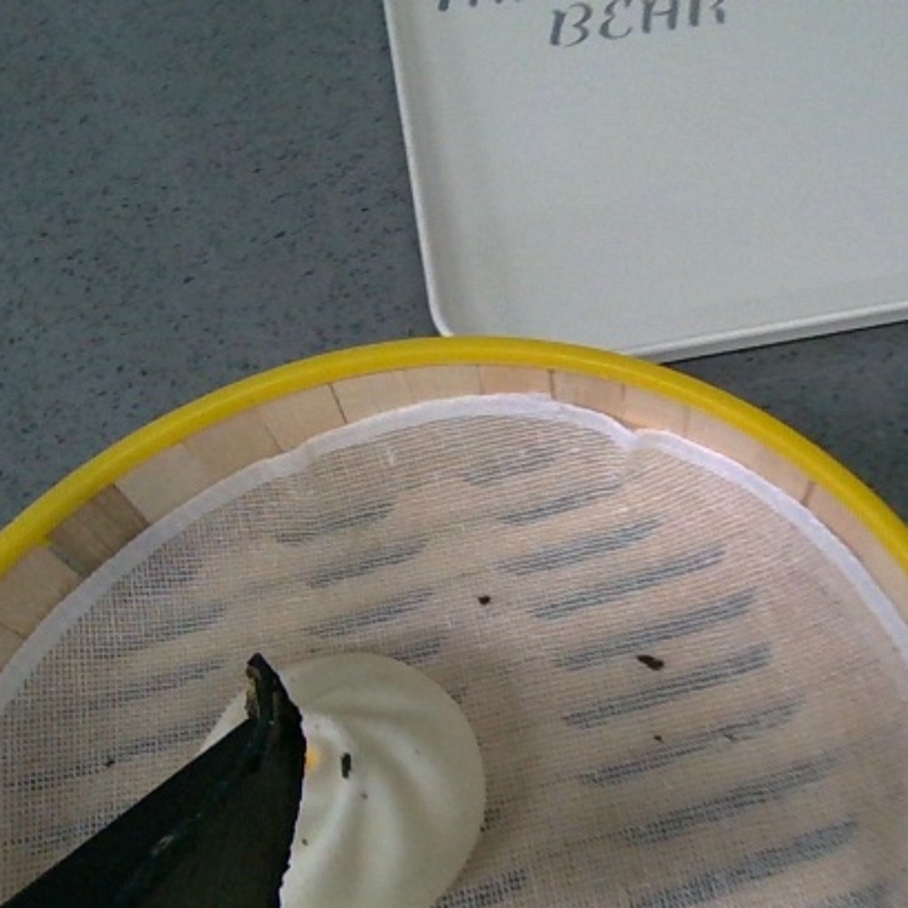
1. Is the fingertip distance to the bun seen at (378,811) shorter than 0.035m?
Nope
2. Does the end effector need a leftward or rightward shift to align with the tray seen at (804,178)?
For the tray seen at (804,178), it's right.
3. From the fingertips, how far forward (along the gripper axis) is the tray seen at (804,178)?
Around 27.1cm forward.
